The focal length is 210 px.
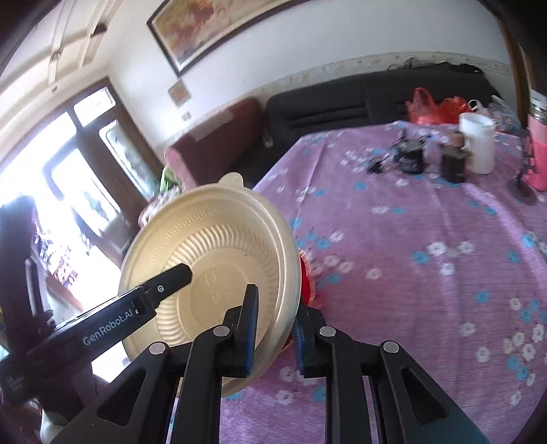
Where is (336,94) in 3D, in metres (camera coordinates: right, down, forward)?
(0.458, -0.966, 1.148)

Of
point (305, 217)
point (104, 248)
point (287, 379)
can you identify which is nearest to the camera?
point (287, 379)

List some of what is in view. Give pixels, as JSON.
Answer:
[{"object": "white mug", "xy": [479, 143]}]

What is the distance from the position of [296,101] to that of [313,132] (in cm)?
28.9

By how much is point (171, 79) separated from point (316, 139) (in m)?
2.26

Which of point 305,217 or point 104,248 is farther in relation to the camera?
point 104,248

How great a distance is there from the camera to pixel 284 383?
189 millimetres

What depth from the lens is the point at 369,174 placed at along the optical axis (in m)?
0.39

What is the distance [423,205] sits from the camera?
0.27 meters

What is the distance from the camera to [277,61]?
128.1 cm

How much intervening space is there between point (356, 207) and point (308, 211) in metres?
0.09

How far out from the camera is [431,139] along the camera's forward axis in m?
0.29

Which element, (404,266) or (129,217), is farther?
(129,217)

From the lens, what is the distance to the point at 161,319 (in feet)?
0.50

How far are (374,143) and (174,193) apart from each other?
7.184 ft

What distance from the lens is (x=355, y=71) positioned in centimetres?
109.4

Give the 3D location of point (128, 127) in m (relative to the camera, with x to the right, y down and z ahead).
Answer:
(-2.149, -1.638, 2.332)

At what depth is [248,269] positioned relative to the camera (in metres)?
0.16
